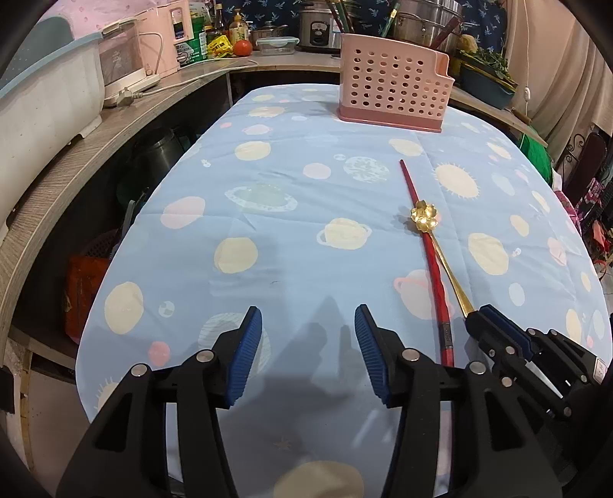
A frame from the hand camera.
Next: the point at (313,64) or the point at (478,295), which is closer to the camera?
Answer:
The point at (478,295).
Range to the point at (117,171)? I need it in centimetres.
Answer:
44.4 cm.
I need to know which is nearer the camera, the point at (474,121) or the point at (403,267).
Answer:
The point at (403,267).
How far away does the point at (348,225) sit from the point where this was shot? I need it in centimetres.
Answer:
19.6 cm.
